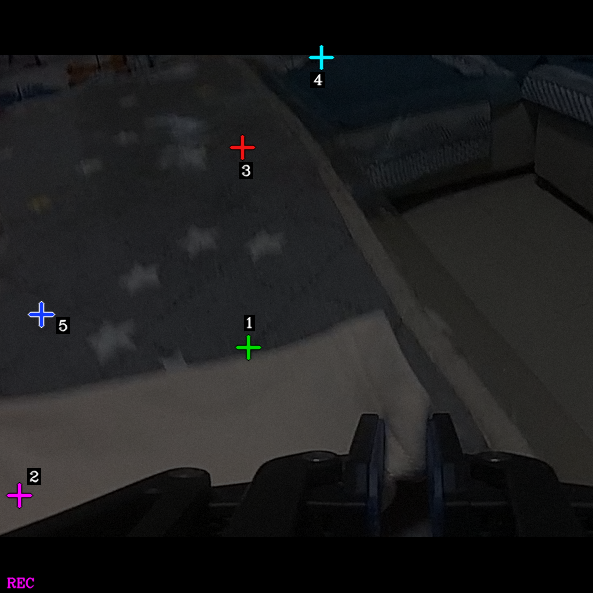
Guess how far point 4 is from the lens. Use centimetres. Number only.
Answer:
186.8
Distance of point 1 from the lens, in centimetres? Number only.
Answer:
23.7
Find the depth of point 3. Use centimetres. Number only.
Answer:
41.6
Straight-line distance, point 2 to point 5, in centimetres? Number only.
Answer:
11.7
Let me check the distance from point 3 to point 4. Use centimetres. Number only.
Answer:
160.2
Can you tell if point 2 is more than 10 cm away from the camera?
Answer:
Yes
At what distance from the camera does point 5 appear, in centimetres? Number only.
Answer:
28.0
